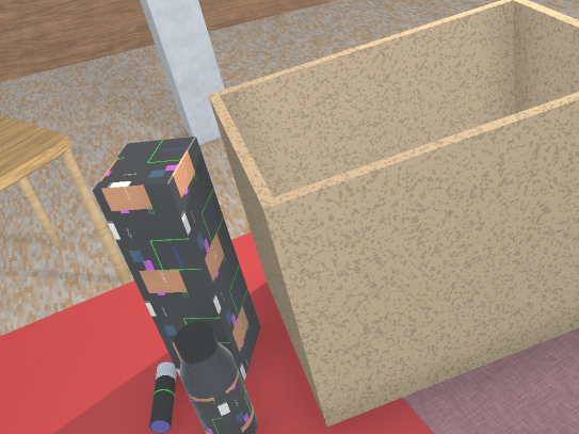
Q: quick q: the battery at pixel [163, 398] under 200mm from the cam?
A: No.
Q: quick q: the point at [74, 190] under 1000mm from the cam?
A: No.
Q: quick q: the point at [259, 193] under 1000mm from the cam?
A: Yes.
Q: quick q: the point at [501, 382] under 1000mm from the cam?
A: Yes.
